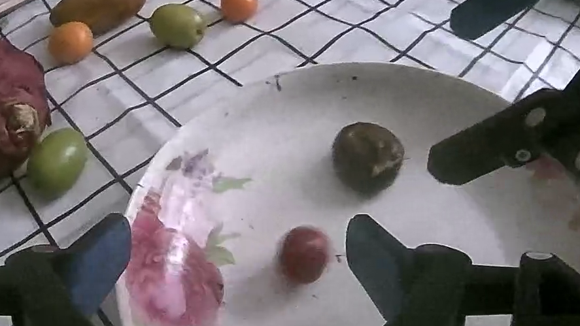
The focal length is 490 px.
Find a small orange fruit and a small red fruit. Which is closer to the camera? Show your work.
Small orange fruit: at (70, 40), depth ≈ 31.3 cm
Small red fruit: at (303, 253), depth ≈ 18.1 cm
Comparison: 18.1 < 31.3
Answer: small red fruit
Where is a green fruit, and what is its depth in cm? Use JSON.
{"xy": [57, 161], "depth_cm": 22.9}
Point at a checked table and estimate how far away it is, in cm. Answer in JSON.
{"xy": [308, 4], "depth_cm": 35.2}
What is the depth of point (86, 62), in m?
0.32
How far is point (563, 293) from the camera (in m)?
0.07
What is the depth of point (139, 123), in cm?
27.2
